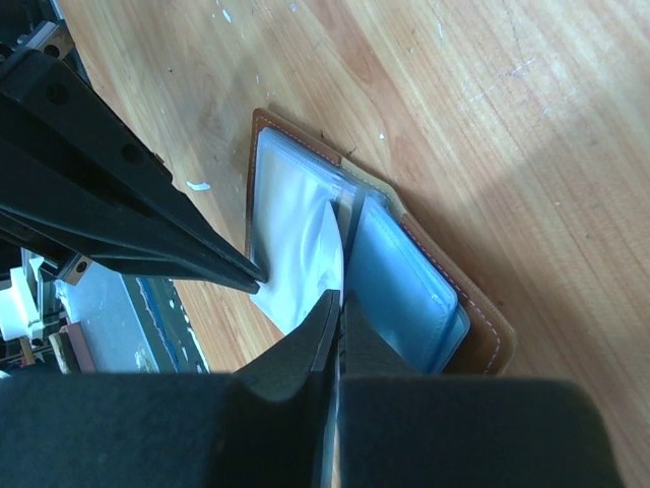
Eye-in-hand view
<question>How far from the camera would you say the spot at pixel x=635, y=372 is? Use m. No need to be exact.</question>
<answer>0.11 meters</answer>
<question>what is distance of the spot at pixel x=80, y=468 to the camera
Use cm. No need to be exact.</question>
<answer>3 centimeters</answer>
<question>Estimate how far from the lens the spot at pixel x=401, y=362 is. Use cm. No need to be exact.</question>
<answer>8 centimeters</answer>
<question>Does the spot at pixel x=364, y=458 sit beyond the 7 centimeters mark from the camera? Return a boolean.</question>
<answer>false</answer>
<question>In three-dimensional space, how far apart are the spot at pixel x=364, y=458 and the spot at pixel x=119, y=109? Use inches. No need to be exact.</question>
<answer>16 inches</answer>
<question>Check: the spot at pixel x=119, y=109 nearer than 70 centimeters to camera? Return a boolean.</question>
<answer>true</answer>
